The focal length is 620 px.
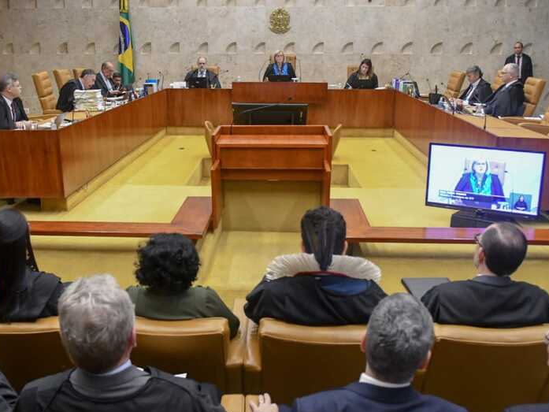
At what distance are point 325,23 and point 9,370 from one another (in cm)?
1001

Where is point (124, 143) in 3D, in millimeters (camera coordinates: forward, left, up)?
(7190, 1771, 732)

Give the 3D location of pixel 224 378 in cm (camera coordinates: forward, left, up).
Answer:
(218, 18, -61)

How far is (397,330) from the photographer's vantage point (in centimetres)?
143

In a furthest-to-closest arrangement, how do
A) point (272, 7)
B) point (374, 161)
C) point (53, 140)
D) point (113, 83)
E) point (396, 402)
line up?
point (272, 7) > point (113, 83) > point (374, 161) > point (53, 140) > point (396, 402)

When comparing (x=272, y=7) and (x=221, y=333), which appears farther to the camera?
(x=272, y=7)

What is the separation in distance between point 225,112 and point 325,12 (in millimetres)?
3328

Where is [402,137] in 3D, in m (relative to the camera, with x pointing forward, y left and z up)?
(8.75, -1.78, 0.96)

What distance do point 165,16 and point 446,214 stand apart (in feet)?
25.6

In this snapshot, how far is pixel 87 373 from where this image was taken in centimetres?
149

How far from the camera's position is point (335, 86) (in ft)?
36.3

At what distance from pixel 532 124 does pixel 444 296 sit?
546 cm

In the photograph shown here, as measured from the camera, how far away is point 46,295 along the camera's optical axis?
7.39 ft

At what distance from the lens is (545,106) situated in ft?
38.0

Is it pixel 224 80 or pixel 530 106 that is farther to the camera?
pixel 224 80

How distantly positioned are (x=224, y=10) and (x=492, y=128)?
6.94m

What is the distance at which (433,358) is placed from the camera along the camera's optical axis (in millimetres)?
2088

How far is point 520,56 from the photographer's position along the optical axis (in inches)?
425

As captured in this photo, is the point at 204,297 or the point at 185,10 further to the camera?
the point at 185,10

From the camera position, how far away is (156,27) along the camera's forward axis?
11330mm

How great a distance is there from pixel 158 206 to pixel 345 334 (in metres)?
3.61

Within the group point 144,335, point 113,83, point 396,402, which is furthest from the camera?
point 113,83

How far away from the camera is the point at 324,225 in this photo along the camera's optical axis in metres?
2.36
